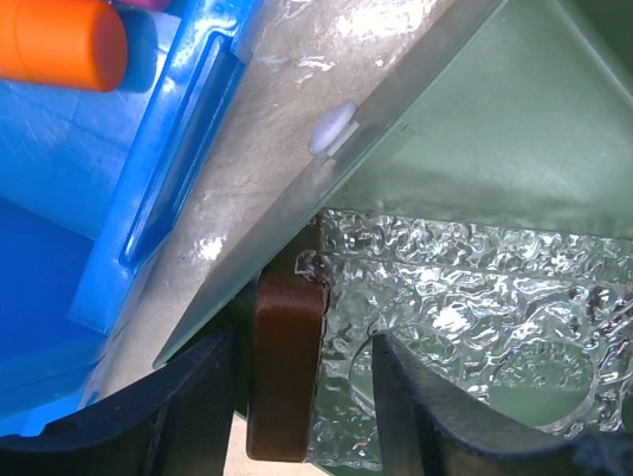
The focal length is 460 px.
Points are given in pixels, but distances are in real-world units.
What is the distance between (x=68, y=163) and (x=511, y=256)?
188 mm

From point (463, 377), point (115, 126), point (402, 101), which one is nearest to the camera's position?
point (402, 101)

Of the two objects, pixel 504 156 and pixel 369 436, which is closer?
pixel 369 436

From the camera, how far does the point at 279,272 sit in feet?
0.415

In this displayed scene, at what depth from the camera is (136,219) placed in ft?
0.467

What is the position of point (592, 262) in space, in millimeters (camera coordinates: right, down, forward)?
(122, 11, 199)

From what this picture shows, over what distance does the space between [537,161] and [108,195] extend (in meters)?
0.177

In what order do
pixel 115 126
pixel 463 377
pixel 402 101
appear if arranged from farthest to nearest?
pixel 115 126 → pixel 463 377 → pixel 402 101

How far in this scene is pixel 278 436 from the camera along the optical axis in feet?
0.442

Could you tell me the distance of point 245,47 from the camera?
13.7cm

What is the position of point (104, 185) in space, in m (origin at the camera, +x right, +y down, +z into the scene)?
(-0.086, -0.021, 0.191)

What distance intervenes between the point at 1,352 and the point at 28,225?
72 millimetres

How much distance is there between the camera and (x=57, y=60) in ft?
0.484

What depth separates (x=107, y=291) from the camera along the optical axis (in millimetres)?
150

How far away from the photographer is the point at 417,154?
0.186 metres

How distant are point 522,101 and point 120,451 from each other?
180 mm

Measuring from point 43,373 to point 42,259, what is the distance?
0.162 feet

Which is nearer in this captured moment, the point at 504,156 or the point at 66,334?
the point at 66,334

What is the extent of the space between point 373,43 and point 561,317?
0.118 m

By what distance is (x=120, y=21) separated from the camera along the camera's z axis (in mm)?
159

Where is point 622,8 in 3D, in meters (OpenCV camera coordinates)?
(0.098, -0.074, 0.147)

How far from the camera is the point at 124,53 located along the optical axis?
0.165 meters

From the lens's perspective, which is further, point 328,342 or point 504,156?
point 504,156
